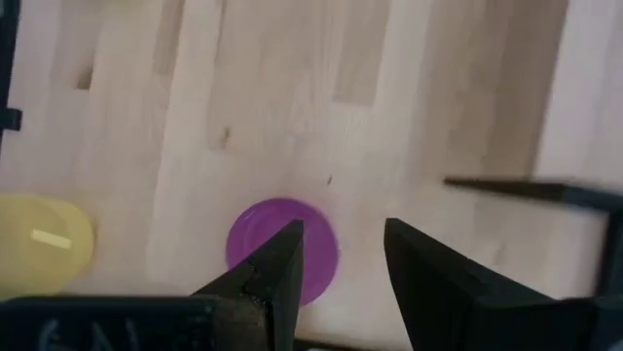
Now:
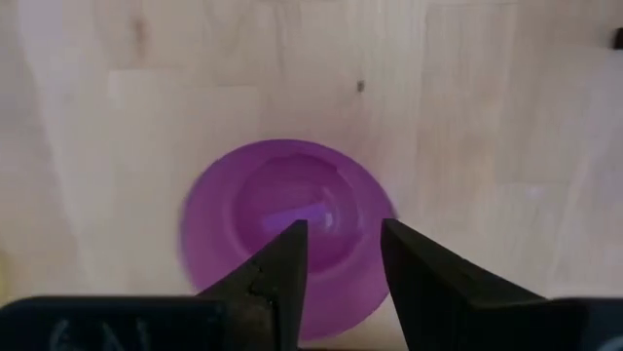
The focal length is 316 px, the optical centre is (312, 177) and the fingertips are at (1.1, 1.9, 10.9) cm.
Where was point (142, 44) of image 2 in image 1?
[226, 140]
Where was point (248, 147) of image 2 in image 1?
[268, 202]
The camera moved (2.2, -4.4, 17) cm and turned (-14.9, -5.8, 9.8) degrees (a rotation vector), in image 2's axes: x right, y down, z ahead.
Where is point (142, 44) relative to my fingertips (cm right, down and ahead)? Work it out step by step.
Match in image 1: (226, 140)
Lens distortion: small
With the camera's turn undone = (226, 140) rotated by (14.9, 5.8, -9.8) degrees = (243, 68)
Disparity in x = 243 − 142 = 101 px
Pixels from centre = 243 − 312 = -69 px
Depth = (focal length × move right − pixels from centre × move ahead) / disparity = (316 × 2.2 − (-69) × 17) / 101 = (695.2 − (-1173)) / 101 = 1868.2 / 101 = 18.5 cm
Right of the camera = (x − centre x) × depth / focal length = (142 − 312) × 18.5 / 316 = -10.0 cm
Down from the camera = (y − centre y) × depth / focal length = (44 − 177) × 18.5 / 316 = -7.8 cm
From the fingertips = (right, down, depth) − fingertips = (-10.0, -7.8, 18.5) − (1.1, 1.9, 10.9) = (-11.1, -9.7, 7.6) cm
Would the fingertips close on that exact spot? no
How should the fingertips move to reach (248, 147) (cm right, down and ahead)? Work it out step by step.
Match in image 1: (268, 202)
Lens distortion: small
With the camera's turn undone = (268, 202) rotated by (14.9, 5.8, -9.8) degrees = (298, 124)
Disparity in x = 298 − 248 = 50 px
Pixels from centre = 298 − 312 = -14 px
Depth = (focal length × move right − pixels from centre × move ahead) / disparity = (316 × 2.2 − (-14) × 17) / 50 = (695.2 − (-238)) / 50 = 933.2 / 50 = 18.7 cm
Right of the camera = (x − centre x) × depth / focal length = (248 − 312) × 18.7 / 316 = -3.8 cm
Down from the camera = (y − centre y) × depth / focal length = (147 − 177) × 18.7 / 316 = -1.8 cm
From the fingertips = (right, down, depth) − fingertips = (-3.8, -1.8, 18.7) − (1.1, 1.9, 10.9) = (-4.9, -3.7, 7.8) cm
Would the fingertips close on that exact spot? no
